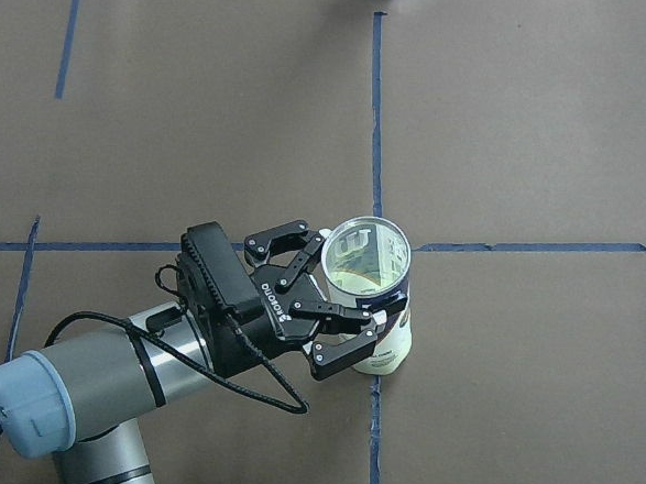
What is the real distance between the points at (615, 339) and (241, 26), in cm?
62.9
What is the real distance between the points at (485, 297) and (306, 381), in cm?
22.4
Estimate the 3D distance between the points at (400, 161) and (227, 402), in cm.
35.9
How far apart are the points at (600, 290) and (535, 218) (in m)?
0.116
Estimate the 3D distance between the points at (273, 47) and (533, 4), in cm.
35.0
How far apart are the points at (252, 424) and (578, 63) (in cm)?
61.5
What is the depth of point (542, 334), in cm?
86.0
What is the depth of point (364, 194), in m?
0.927
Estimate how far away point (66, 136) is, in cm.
94.3
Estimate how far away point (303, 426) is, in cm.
82.1
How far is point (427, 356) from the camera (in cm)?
85.3
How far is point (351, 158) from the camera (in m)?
0.938
